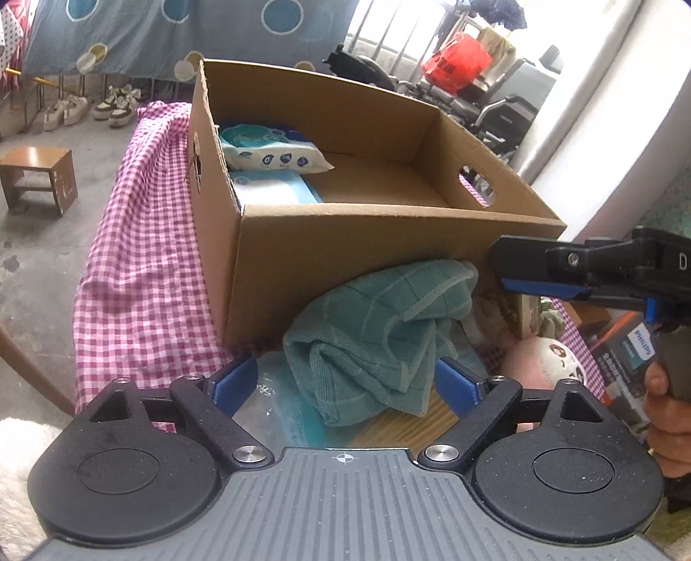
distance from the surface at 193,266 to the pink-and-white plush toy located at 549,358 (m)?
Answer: Straight line: 0.288m.
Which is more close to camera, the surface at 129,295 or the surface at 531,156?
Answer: The surface at 129,295, by the look of it.
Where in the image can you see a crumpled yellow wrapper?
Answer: I can't see the crumpled yellow wrapper here.
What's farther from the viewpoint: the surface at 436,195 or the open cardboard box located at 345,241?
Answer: I think the surface at 436,195.
